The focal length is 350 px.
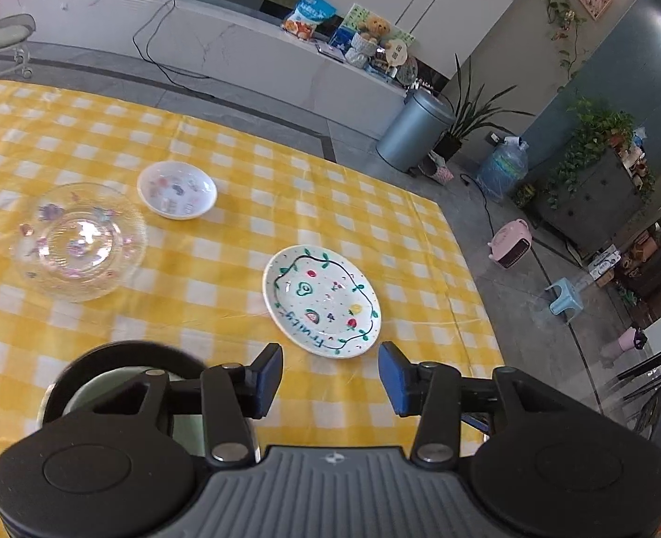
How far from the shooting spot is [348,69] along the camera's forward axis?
1484 mm

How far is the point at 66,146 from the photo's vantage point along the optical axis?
0.33 m

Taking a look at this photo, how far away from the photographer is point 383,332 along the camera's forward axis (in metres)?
0.41

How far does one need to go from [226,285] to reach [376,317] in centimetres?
17.7

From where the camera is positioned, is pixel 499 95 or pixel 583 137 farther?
pixel 583 137

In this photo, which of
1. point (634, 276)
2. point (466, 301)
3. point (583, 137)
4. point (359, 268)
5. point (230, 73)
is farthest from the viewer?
point (634, 276)

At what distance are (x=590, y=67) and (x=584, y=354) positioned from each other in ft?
6.33

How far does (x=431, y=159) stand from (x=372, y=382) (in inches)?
65.38

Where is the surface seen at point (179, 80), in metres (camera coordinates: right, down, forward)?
(-0.668, -0.828, 1.278)

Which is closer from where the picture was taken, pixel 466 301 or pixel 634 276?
pixel 466 301

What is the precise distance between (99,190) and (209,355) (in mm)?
224

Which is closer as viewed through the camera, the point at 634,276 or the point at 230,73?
the point at 230,73

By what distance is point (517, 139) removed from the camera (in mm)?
2065

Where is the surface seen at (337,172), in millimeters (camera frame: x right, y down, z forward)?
(12, -167, 590)

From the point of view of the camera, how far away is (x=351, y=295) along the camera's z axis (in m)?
0.42

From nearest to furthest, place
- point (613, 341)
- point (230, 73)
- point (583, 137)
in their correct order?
point (230, 73) → point (583, 137) → point (613, 341)

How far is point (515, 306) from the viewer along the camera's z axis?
152.2 centimetres

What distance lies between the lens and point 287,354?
1.094 ft

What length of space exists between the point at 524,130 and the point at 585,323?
1453 millimetres

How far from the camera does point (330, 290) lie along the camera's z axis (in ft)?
1.33

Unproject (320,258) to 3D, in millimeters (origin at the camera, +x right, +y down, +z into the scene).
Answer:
(-12, -13, 425)

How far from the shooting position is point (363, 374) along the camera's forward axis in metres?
0.36

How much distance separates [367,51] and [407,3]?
371 millimetres
